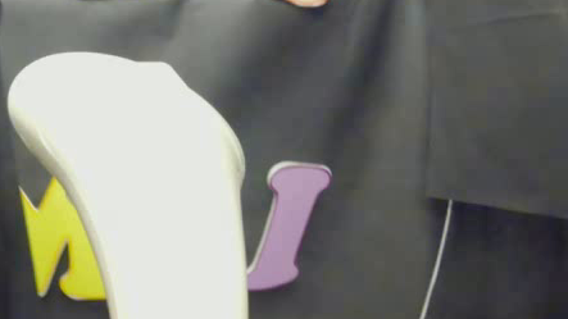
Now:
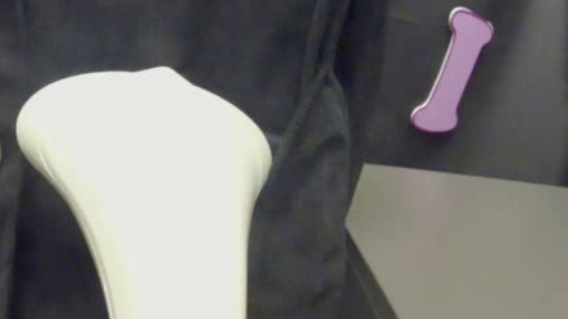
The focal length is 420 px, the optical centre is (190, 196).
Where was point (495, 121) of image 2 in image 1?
[336, 269]
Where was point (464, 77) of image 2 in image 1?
[299, 228]
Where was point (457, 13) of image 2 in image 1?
[279, 171]
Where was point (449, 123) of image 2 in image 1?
[286, 276]
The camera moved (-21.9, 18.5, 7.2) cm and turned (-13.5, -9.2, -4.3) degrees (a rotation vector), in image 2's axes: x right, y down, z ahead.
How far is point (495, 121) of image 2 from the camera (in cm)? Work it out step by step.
In image 1: (336, 269)
Lens distortion: too large to triangulate
Estimated depth ≈ 72.2 cm
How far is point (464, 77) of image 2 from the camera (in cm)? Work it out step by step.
In image 1: (299, 228)
Lens distortion: too large to triangulate
Estimated depth ≈ 68.6 cm
